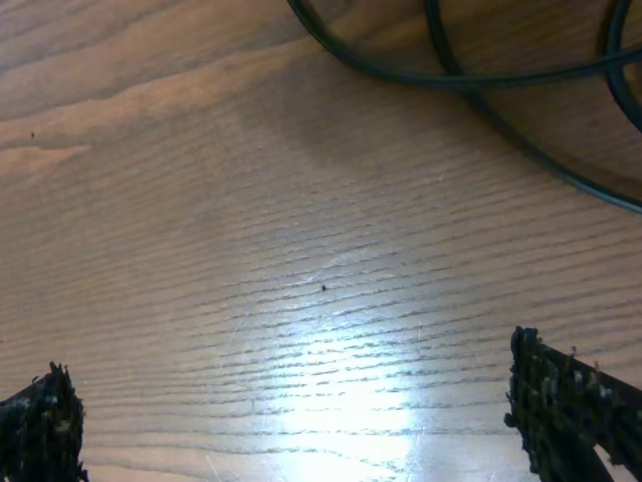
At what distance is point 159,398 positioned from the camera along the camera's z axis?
0.220m

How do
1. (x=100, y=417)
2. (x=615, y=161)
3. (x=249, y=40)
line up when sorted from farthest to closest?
1. (x=100, y=417)
2. (x=249, y=40)
3. (x=615, y=161)

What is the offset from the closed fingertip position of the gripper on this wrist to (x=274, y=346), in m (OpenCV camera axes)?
(-0.012, 0.014, 0.107)

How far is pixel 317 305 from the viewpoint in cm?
19.4

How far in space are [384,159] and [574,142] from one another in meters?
0.067

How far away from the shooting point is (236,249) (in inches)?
7.79

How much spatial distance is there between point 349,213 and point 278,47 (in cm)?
7.5

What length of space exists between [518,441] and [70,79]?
232mm

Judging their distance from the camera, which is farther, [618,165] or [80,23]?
[80,23]

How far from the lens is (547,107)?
0.533 feet

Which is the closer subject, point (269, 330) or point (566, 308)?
point (566, 308)

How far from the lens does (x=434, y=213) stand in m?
0.177

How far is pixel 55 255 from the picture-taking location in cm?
22.1

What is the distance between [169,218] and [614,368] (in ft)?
0.637

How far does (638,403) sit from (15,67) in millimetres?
273

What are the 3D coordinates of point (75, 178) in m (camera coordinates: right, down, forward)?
(-0.126, -0.032, 0.211)

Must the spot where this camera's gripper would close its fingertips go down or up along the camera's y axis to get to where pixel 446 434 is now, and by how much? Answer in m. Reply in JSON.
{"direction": "down", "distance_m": 0.048}

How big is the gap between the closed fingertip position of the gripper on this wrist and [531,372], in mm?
52

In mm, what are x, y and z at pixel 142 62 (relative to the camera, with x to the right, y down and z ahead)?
(-83, -83, 193)

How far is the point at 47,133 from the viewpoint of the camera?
0.690ft

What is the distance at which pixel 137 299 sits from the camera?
214 millimetres

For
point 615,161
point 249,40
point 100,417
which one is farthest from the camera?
point 100,417

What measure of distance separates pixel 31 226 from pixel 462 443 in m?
0.239

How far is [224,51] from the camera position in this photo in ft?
0.605

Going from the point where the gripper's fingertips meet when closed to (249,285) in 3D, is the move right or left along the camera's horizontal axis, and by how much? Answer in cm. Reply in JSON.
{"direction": "left", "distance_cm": 2.4}

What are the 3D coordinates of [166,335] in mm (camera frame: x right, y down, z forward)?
(-78, 48, 213)

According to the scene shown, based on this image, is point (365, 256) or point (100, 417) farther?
point (100, 417)
